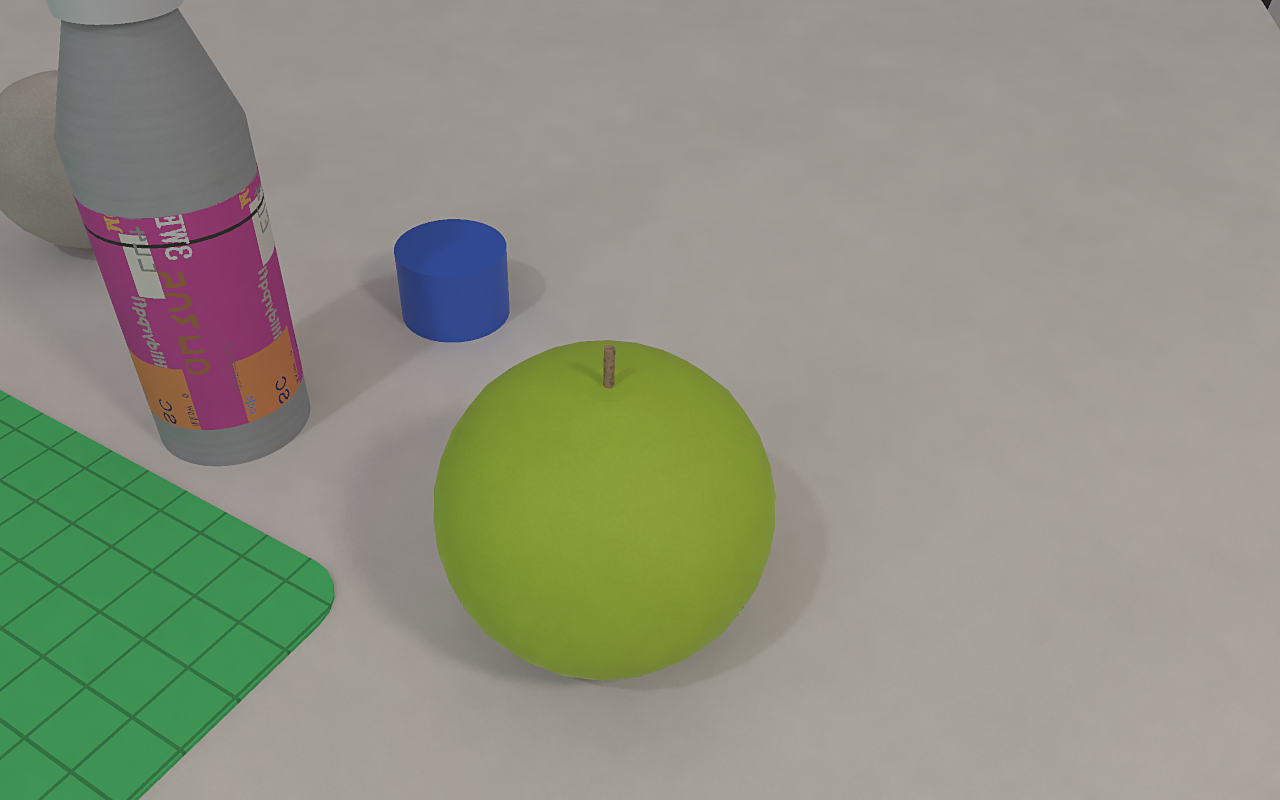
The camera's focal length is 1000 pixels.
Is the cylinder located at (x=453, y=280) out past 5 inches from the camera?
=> Yes
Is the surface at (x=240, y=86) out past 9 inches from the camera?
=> Yes
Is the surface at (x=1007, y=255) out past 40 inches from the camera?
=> No
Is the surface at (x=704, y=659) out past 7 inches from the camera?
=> Yes
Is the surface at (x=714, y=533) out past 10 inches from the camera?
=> No
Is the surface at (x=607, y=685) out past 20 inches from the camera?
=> No
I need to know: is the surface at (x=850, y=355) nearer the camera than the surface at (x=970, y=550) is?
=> No
